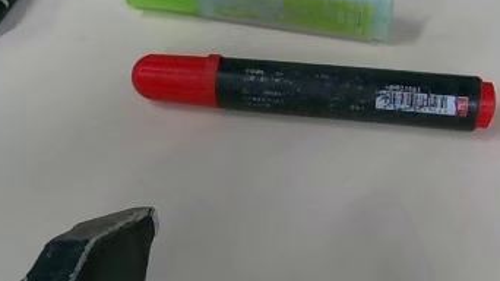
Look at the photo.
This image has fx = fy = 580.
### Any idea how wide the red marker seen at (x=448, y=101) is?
Around 1.7 cm across.

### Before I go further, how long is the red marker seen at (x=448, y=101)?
Around 12.7 cm, longest side.

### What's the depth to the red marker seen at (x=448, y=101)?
19.6 cm, roughly.

